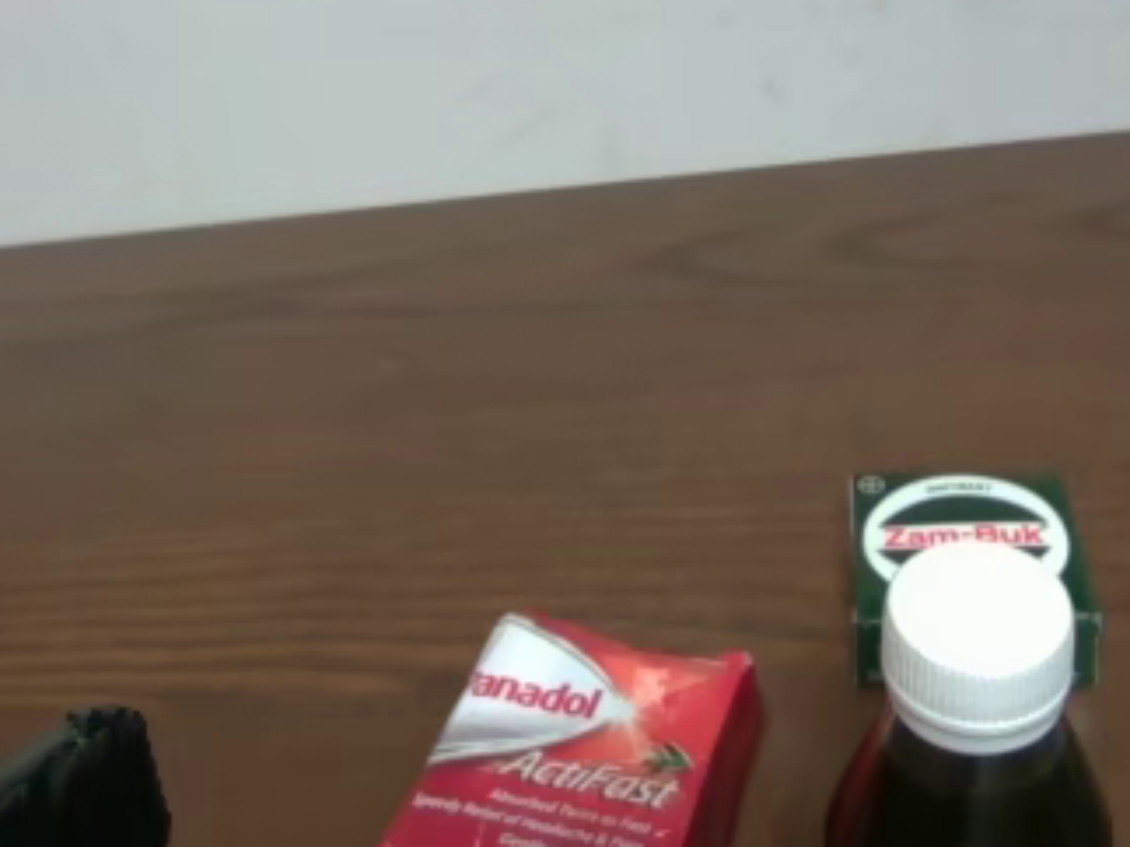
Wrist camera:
How does the white cap @ x=977, y=635 compare with the green Zam-Buk box @ x=914, y=509 in distance from the camera? Answer farther or closer.
=> closer
Centring the white cap @ x=977, y=635 horizontally in the frame: does it need to travel right or left?
=> left
Suppose the fingers open to 60 millimeters. Is the white cap @ x=977, y=635 too wide to slip between them?
=> no
Which way, right or left, should the green Zam-Buk box @ x=914, y=509 be shifted to be centred horizontally in the image?
=> left
